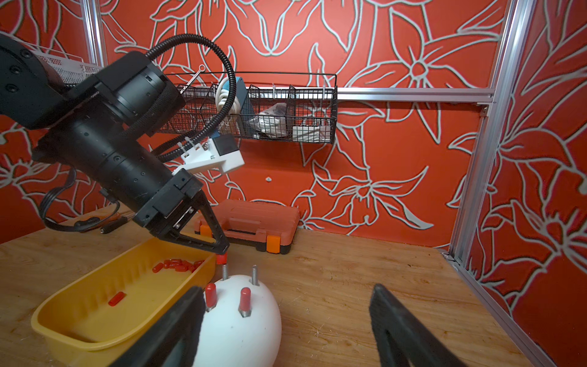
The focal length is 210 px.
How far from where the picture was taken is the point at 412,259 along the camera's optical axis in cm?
53.6

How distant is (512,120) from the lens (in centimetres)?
48.8

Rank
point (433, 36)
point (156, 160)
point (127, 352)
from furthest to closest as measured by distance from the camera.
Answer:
point (433, 36)
point (156, 160)
point (127, 352)

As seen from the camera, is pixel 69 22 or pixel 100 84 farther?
pixel 69 22

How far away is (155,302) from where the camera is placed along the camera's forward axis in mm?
373

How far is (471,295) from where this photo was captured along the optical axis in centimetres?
42.7

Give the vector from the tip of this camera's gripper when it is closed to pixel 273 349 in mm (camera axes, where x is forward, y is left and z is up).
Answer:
(137, 16, -129)

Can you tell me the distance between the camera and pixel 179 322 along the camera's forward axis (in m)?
0.07

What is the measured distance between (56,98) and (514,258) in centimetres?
79.9

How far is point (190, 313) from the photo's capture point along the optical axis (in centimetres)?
8.3

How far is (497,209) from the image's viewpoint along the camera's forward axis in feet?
1.65

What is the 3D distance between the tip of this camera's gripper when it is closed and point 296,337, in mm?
294

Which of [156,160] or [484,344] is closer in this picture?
[156,160]

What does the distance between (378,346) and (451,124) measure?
0.71m

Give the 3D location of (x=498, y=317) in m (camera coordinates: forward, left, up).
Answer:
(0.410, -0.421, -0.258)

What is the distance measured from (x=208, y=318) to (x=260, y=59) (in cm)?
63.6

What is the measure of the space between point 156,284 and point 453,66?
884 millimetres

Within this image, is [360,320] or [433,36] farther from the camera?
[433,36]

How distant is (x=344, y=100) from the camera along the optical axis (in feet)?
2.10

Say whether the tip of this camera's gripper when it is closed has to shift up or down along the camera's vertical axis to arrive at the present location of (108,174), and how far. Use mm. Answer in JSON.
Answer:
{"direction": "up", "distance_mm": 55}

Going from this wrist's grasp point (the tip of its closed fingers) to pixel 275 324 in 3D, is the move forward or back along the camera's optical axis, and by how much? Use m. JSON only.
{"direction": "forward", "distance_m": 0.149}

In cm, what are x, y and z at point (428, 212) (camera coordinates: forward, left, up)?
(66.1, -45.6, -10.0)

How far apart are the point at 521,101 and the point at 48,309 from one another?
3.114 feet

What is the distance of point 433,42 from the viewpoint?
56.2cm

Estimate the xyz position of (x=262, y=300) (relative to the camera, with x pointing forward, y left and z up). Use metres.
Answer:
(0.252, 0.030, -0.139)

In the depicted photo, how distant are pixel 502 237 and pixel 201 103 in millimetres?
889

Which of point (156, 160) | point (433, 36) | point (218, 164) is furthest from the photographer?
point (433, 36)
